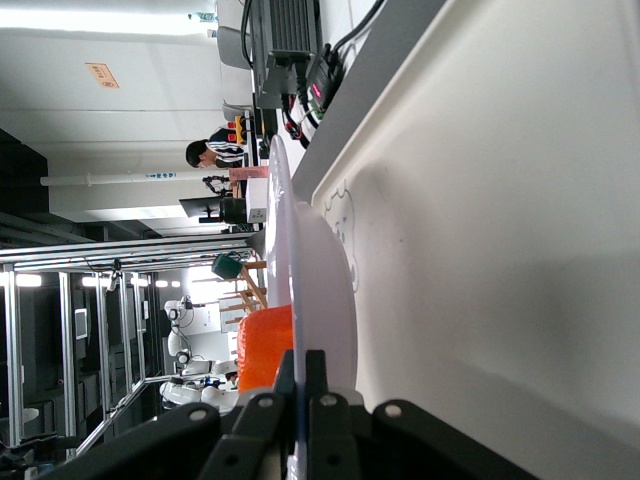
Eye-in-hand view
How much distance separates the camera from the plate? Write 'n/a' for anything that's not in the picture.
Maybe 6.8 in.
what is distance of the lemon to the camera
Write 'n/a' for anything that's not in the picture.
n/a
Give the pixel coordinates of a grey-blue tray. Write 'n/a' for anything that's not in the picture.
n/a
